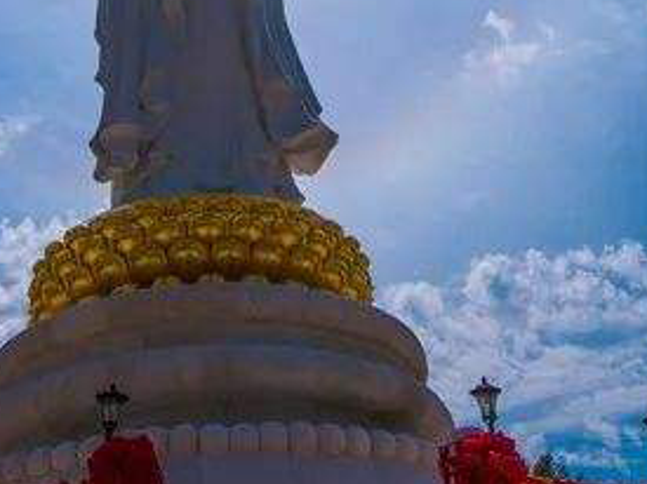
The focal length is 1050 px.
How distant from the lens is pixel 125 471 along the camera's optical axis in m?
5.03

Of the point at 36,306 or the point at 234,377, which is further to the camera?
the point at 36,306

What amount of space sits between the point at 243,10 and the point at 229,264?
3369mm

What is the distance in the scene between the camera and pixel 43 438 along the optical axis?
7.59 meters

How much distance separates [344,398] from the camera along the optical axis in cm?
762

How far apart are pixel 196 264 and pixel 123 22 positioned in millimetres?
3414

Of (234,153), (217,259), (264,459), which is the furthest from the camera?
(234,153)

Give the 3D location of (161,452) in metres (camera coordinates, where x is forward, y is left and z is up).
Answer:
(6.64, 1.02, -1.32)

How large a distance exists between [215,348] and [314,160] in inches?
125

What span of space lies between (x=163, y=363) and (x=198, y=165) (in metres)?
2.75

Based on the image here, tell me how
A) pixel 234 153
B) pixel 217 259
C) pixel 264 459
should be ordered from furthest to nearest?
pixel 234 153 → pixel 217 259 → pixel 264 459

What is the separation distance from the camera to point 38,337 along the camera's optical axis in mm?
8029

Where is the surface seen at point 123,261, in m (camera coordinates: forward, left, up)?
(8.17, 1.57, -0.16)

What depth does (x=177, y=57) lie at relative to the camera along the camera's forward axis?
33.1 feet

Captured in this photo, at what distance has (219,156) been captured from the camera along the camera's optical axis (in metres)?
9.62

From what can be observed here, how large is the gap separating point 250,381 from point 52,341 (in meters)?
1.70

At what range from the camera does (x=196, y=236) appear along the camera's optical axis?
26.8 ft

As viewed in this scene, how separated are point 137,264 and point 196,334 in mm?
847

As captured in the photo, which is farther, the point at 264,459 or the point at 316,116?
the point at 316,116

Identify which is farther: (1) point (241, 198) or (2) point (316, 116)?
(2) point (316, 116)

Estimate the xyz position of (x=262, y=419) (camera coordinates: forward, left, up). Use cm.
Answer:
(718, 42, -119)

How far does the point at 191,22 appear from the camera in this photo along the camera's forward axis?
33.6ft

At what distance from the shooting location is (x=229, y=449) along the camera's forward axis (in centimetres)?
675
